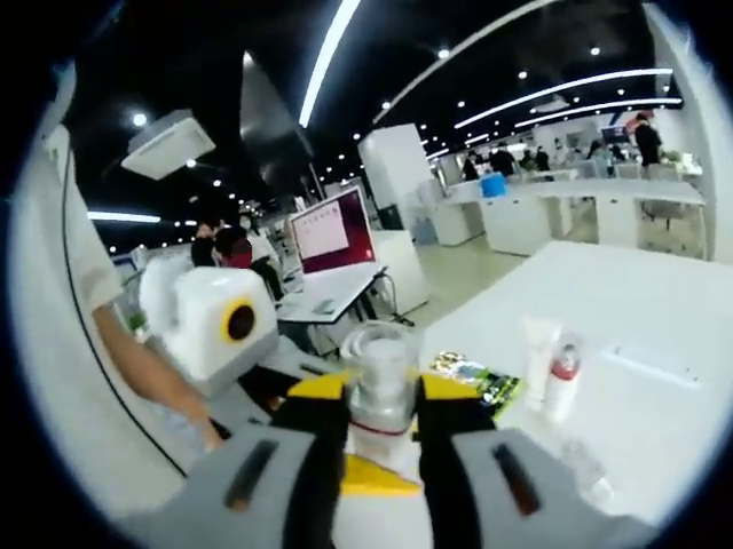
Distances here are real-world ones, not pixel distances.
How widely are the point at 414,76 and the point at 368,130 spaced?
199.8 cm

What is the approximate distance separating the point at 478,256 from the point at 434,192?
5.000 ft

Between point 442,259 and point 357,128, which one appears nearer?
point 442,259

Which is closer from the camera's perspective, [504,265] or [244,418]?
[244,418]

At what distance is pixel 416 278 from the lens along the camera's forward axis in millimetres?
2355

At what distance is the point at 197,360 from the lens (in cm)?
9.0

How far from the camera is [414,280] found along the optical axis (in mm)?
2350

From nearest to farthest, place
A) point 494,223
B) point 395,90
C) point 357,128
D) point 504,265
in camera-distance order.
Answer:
point 504,265 < point 494,223 < point 395,90 < point 357,128

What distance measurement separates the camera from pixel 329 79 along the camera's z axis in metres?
2.469

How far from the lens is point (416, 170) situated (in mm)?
4867

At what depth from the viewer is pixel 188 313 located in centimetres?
8.9

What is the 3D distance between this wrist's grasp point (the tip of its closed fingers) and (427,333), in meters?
0.540

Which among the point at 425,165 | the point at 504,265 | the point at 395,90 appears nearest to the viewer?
the point at 504,265

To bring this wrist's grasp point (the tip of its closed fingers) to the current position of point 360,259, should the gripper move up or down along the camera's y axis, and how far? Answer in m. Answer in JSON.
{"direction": "up", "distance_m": 0.085}

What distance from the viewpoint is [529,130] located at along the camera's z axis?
14.513 feet

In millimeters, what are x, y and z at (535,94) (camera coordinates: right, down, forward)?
(3270, -3713, 3265)

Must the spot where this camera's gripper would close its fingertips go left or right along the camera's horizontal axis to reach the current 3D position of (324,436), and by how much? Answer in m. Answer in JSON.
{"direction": "left", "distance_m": 0.029}

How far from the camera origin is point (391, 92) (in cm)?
327.9

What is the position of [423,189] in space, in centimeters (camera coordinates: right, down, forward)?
(77.3, -147.5, 423.1)

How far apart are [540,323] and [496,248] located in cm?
321.5

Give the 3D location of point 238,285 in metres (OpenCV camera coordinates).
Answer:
(-0.078, 0.009, 0.115)

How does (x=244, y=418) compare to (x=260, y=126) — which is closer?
(x=244, y=418)

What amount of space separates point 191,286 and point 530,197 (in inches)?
118.20

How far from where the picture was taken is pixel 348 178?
17.945ft

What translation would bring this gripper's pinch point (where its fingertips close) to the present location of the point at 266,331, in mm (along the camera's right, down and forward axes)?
(-86, -15, 11)

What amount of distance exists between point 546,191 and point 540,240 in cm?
61.5

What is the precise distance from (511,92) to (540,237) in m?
3.722
